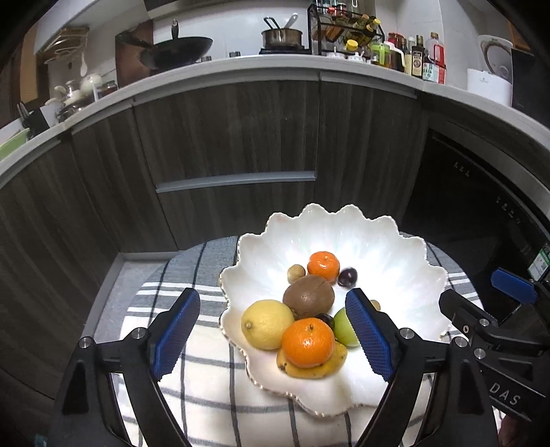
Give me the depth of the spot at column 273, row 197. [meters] I'd say 0.754 m.
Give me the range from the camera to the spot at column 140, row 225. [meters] 0.807 m, roughly.
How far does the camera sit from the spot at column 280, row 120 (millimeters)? Somewhere near 579 mm.
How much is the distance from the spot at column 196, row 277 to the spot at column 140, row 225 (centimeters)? ~68.4 cm
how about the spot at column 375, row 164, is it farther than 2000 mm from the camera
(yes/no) no
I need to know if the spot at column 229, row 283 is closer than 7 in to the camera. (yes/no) no
